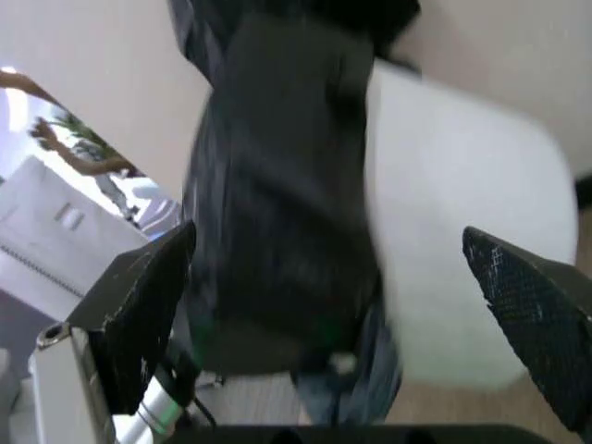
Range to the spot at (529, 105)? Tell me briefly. Estimated at 46.1 centimeters.
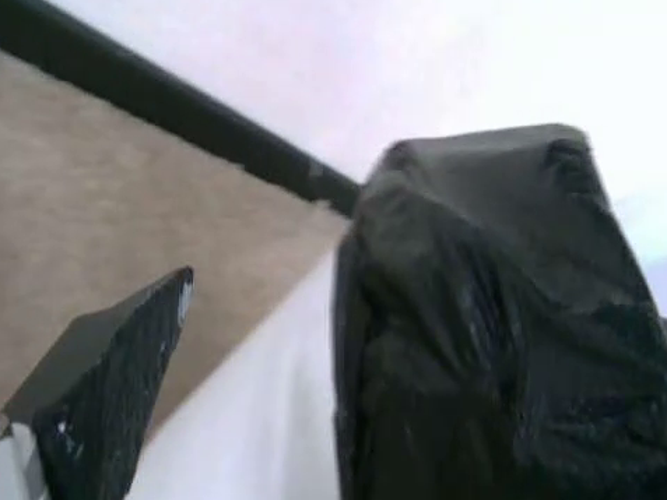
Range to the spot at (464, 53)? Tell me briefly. Estimated at 50.3 centimeters.
